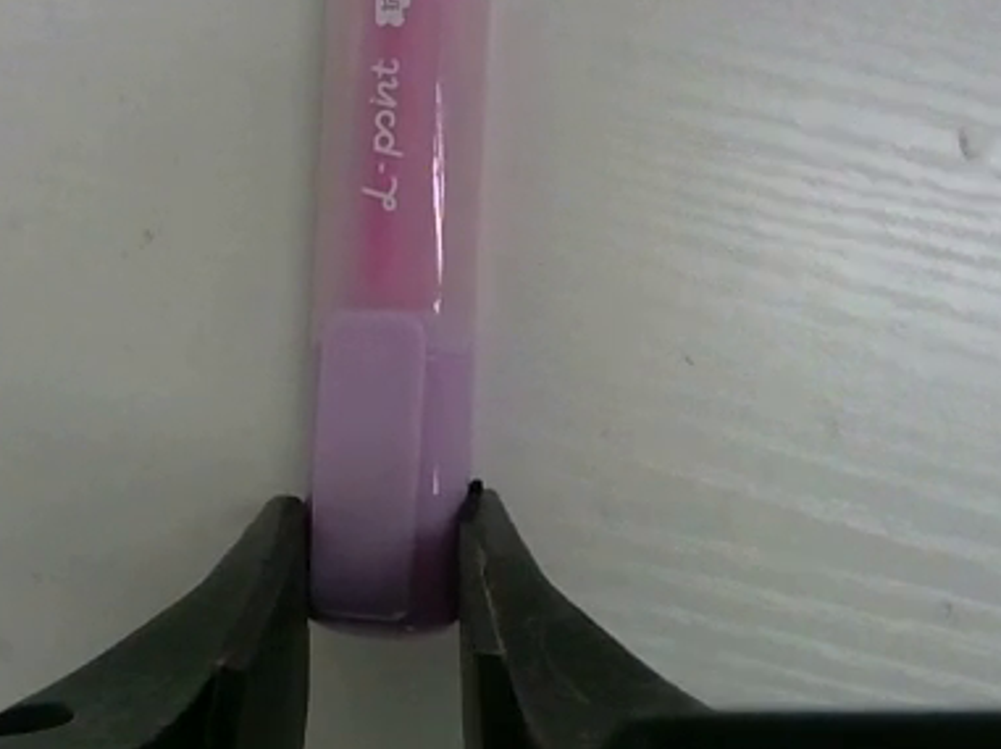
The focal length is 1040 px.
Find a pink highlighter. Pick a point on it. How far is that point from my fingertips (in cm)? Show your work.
Where the fingertips would meet: at (391, 518), depth ≈ 14.9 cm
Pink highlighter: at (384, 219), depth ≈ 14.8 cm
Forward = object depth - fingertip depth = 14.8 - 14.9 = -0.1 cm
Right of the fingertips ≈ -0.1 cm
Down from the fingertips ≈ -4.3 cm
Total distance = √(forward² + right² + down²) = √((-0.1)² + (-0.1)² + (-4.3)²) = 4.3 cm
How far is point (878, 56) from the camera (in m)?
0.146
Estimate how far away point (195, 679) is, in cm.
8.2
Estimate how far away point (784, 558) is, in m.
0.146
